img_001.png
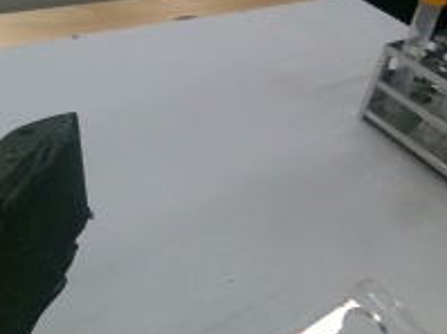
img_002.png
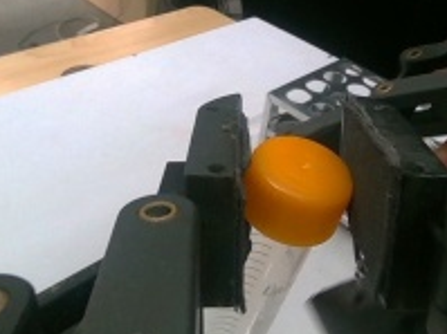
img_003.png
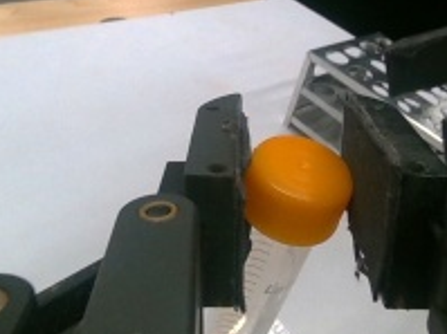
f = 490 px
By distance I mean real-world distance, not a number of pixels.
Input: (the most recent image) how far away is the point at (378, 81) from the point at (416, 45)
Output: 16.1 cm
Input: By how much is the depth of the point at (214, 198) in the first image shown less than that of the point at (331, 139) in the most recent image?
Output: 6.6 cm
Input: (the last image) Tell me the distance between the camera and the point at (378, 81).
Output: 35.8 cm
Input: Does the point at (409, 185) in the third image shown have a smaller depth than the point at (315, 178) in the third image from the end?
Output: yes
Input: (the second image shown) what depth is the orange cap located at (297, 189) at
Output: 8.8 cm
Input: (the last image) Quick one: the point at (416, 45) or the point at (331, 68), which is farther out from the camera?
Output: the point at (331, 68)
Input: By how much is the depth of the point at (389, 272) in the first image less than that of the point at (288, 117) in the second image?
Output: 8.1 cm
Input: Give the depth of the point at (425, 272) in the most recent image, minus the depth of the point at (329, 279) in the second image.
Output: -25.8 cm
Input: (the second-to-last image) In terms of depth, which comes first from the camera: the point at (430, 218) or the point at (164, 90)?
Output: the point at (430, 218)
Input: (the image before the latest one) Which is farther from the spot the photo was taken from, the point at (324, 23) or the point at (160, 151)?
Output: the point at (324, 23)
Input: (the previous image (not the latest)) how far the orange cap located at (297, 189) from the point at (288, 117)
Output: 29.8 cm
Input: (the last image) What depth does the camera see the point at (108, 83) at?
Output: 40.9 cm
